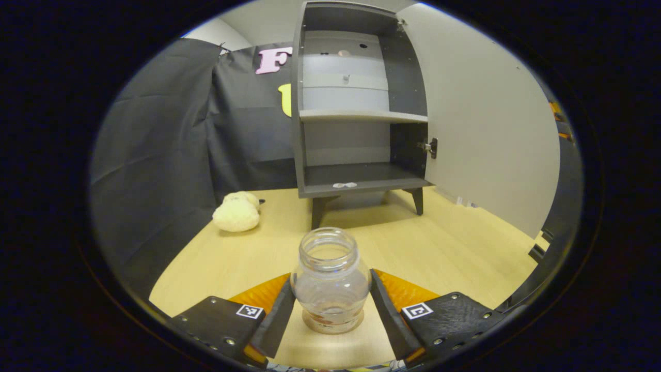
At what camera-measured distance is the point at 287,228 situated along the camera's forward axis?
463mm

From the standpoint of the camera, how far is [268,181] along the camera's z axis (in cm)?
93.5

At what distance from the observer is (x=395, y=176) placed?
0.447 metres

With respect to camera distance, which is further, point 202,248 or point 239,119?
point 239,119

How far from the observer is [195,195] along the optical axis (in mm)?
727

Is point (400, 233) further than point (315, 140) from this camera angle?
No

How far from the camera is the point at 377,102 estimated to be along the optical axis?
23.17 inches

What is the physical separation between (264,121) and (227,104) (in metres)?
0.326

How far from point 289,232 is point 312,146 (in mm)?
349

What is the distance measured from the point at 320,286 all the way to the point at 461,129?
1.363 ft

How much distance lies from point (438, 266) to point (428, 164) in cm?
31.0

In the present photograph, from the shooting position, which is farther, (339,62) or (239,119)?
(239,119)

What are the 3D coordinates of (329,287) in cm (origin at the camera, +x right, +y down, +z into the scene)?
(0.0, 7.9, 9.5)

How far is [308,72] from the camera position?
0.504 m

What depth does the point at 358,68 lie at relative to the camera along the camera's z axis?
0.524 metres

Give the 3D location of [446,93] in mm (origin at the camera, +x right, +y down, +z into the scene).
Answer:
(293, -268, 268)

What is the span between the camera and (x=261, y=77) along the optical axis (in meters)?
0.845

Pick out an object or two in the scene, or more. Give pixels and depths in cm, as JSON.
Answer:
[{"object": "bottle", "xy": [331, 281], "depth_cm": 9.6}, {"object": "open cabinet", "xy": [356, 103], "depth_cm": 58.0}]
